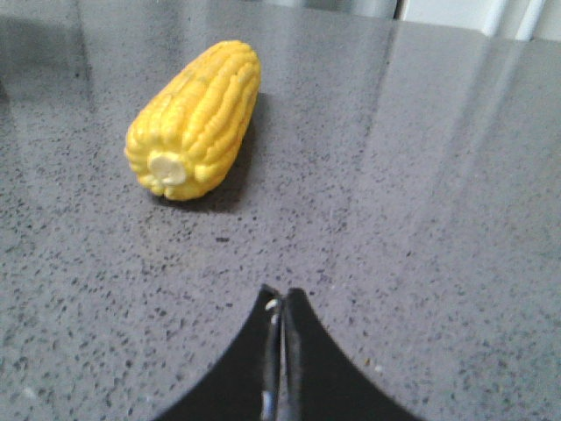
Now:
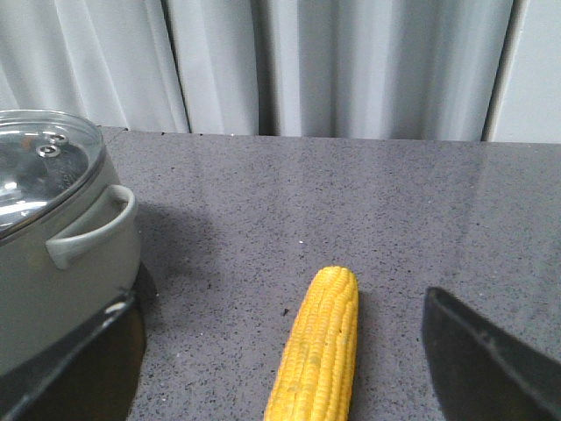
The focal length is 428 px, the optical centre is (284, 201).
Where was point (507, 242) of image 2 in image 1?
[416, 76]
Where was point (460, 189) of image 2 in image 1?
[372, 42]
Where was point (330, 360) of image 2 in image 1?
[222, 86]
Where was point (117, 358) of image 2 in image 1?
on the gripper
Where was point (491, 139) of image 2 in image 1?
[403, 18]
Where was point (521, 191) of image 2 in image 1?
[429, 49]
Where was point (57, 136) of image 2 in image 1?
out of view
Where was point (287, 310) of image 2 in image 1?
hidden
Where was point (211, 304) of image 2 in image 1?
[77, 88]
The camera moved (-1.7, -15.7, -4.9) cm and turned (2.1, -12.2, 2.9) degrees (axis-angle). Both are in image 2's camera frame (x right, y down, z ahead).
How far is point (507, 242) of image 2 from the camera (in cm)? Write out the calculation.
In image 1: (416, 76)
Lens distortion: small
Without the rotation = (416, 76) rotated by (-2.1, 12.2, -2.9) degrees = (515, 73)
Parallax in y = 73 - 242 = -169 px
Pixels from centre = 73 - 201 = -128 px
Depth = (focal length * move down - pixels from centre * move ahead) / parallax = (428 * (-15.7) - (-128) * (-4.9)) / (-169) = (-6719.6 - 627.2) / (-169) = -7346.8 / (-169) = 43.5 cm
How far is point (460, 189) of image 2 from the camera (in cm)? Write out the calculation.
In image 1: (372, 42)
Lens distortion: small
Without the rotation = (372, 42) rotated by (-2.1, 12.2, -2.9) degrees = (462, 43)
Parallax in y = 43 - 189 = -146 px
Pixels from centre = 43 - 201 = -158 px
Depth = (focal length * move down - pixels from centre * move ahead) / parallax = (428 * (-15.7) - (-158) * (-4.9)) / (-146) = (-6719.6 - 774.2) / (-146) = -7493.8 / (-146) = 51.3 cm
